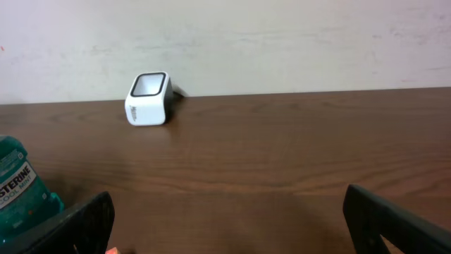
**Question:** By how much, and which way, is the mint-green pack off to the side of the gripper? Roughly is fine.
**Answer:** About 22 centimeters left.

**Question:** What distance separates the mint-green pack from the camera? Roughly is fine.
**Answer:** 26 centimeters from the camera.

